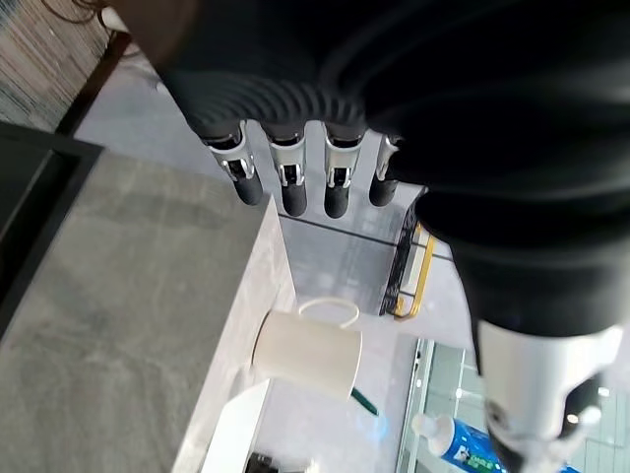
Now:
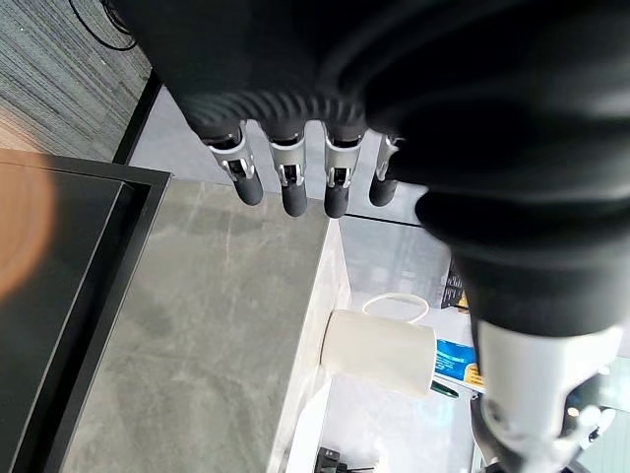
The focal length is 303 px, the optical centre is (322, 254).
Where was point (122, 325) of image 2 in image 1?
[33, 302]
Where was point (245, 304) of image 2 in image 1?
[173, 286]
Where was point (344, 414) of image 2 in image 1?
[278, 416]
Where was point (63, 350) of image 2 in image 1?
out of view
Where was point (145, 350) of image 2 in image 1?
[56, 328]
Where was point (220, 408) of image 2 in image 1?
[134, 391]
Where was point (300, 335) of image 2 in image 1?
[227, 320]
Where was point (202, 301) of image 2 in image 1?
[126, 280]
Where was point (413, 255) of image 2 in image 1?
[358, 263]
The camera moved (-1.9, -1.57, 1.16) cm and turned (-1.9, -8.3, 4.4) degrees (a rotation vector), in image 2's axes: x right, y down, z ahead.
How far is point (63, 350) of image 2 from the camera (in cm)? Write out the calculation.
Match in image 1: out of view, so can't triangulate
Depth by eye ~ 25.6 cm
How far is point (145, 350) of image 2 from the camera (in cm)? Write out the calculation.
Match in image 1: (56, 328)
Lens distortion: small
With the camera's turn undone = (56, 328) rotated by (1.9, 8.3, -4.4) degrees = (132, 327)
Shift in y = 327 - 350 = -23 px
Pixels from centre = 327 - 254 = 73 px
Depth = (focal length * move down - pixels from centre * move ahead) / shift = (303 * (-1.57) - 73 * 1.16) / (-23) = (-475.71 - 84.68) / (-23) = -560.39 / (-23) = 24.4 cm
